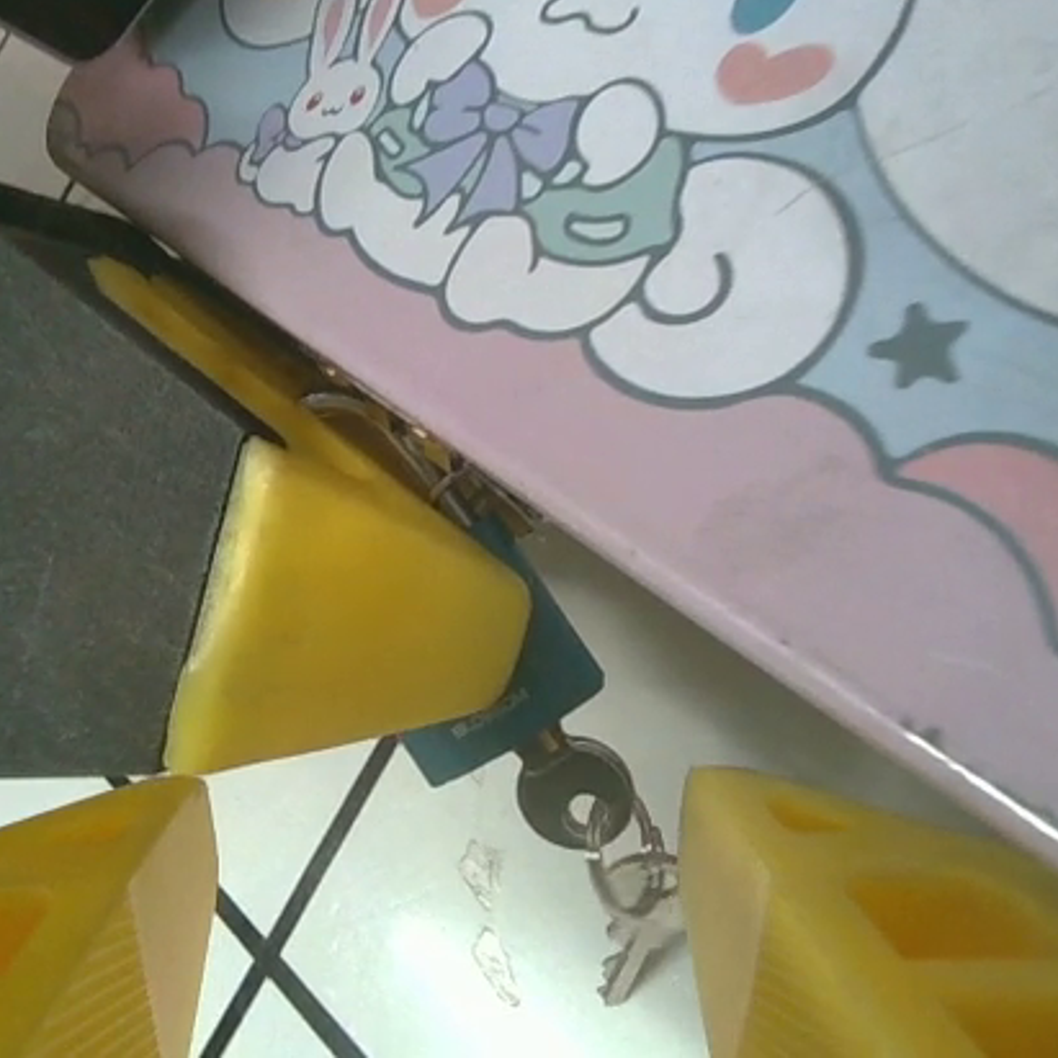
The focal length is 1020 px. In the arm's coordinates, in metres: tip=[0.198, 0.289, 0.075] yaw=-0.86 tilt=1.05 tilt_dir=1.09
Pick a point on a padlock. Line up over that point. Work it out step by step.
Padlock: pixel (508, 660)
Spot straight below the gripper: (636, 860)
Offset right in the image ≈ -0.002 m
Offset up in the image ≈ 0.019 m
Image right, in the arm's axes = (cos(yaw), sin(yaw)) = (cos(-0.86), sin(-0.86)) = (0.652, -0.758)
Image up, in the arm's axes = (-sin(yaw), cos(yaw)) = (0.758, 0.652)
Move = offset right × image right + offset up × image up = -0.002 × (0.652, -0.758) + 0.019 × (0.758, 0.652) = (0.013, 0.014) m
Target = tip + move = (0.198, 0.289) + (0.013, 0.014) = (0.211, 0.303) m
Distance to move = √(0.013² + 0.014²) = 0.019 m
Lined up to begin with (within 0.02 m)? 0.019 < 0.02, so yes
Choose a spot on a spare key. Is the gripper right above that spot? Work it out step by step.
Spare key: pixel (637, 948)
Spot straight below the gripper: (636, 860)
Offset right in the image ≈ -0.011 m
Offset up in the image ≈ -0.009 m
Image right, in the arm's axes = (cos(yaw), sin(yaw)) = (cos(-0.86), sin(-0.86)) = (0.652, -0.758)
Image up, in the arm's axes = (-sin(yaw), cos(yaw)) = (0.758, 0.652)
Move = offset right × image right + offset up × image up = -0.011 × (0.652, -0.758) + (-0.009) × (0.758, 0.652) = (-0.014, 0.002) m
Target = tip + move = (0.198, 0.289) + (-0.014, 0.002) = (0.184, 0.291) m
Distance to move = √((-0.014)² + 0.002²) = 0.014 m
Lined up (within 0.02 m)? 0.014 < 0.02, so yes
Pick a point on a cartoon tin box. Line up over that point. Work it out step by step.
Cartoon tin box: pixel (837, 287)
Spot straight below the gripper: (636, 860)
Offset right in the image ≈ 0.043 m
Offset up in the image ≈ 0.035 m
Image right, in the arm's axes = (cos(yaw), sin(yaw)) = (cos(-0.86), sin(-0.86)) = (0.652, -0.758)
Image up, in the arm's axes = (-sin(yaw), cos(yaw)) = (0.758, 0.652)
Move = offset right × image right + offset up × image up = 0.043 × (0.652, -0.758) + 0.035 × (0.758, 0.652) = (0.055, -0.010) m
Target = tip + move = (0.198, 0.289) + (0.055, -0.010) = (0.253, 0.279) m
Distance to move = √(0.055² + (-0.010)²) = 0.056 m
Lined up to begin with (within 0.02 m)? 0.056 ≥ 0.02, so no
